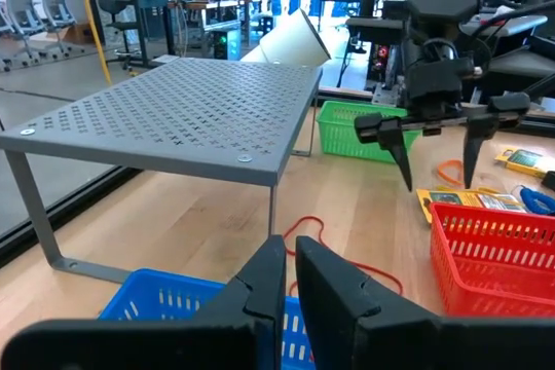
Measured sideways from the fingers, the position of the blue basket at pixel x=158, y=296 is 3.3 in left.
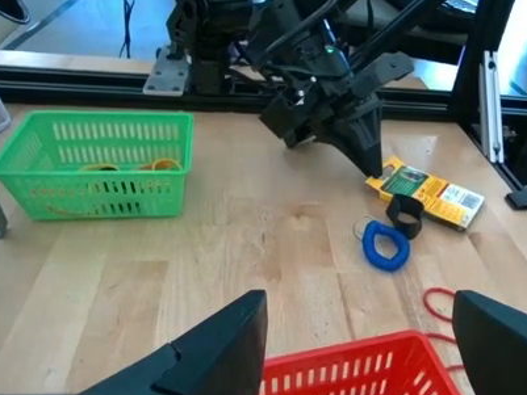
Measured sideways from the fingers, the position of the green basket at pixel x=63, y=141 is 10.7 in left.
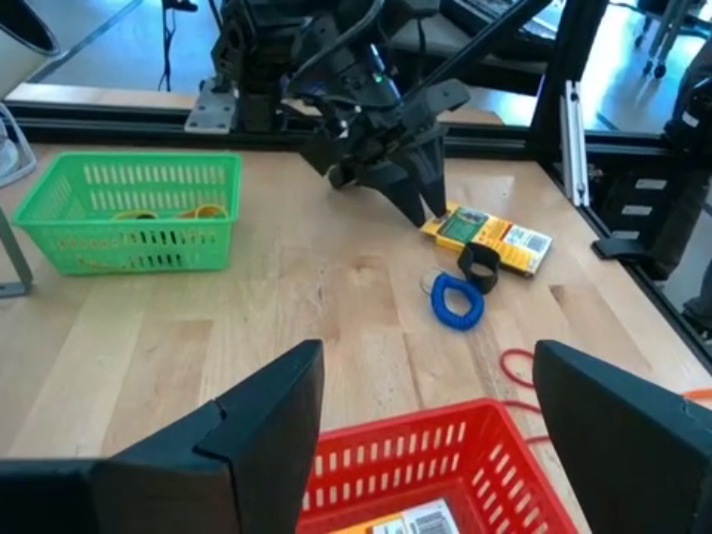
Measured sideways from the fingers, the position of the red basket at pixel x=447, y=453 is 0.9 in right.
